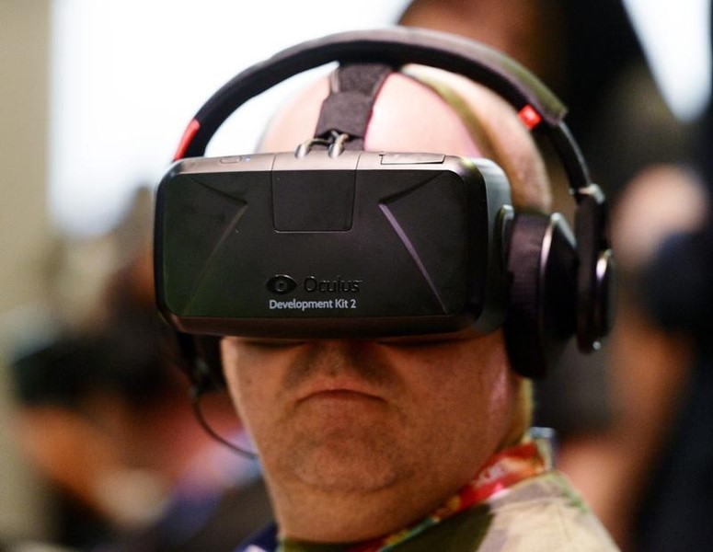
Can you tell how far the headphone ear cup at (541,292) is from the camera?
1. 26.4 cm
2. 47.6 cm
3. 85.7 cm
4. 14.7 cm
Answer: 3. 85.7 cm
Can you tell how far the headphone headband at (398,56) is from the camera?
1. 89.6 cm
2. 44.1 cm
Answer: 1. 89.6 cm
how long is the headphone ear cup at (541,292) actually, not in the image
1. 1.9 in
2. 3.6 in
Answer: 2. 3.6 in
